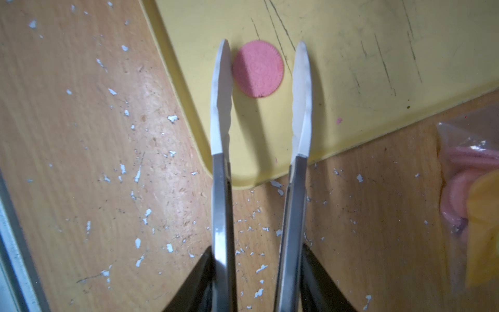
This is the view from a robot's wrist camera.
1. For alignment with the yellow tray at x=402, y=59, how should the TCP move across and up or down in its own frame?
right 13.3 centimeters, up 8.9 centimeters
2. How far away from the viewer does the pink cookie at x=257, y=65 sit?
14.8 centimeters
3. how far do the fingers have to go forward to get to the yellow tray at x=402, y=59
11.4 centimeters
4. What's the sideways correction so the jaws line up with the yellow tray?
right 13.3 centimeters
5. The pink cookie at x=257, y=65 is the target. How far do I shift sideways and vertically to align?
right 0.3 centimeters, up 8.4 centimeters
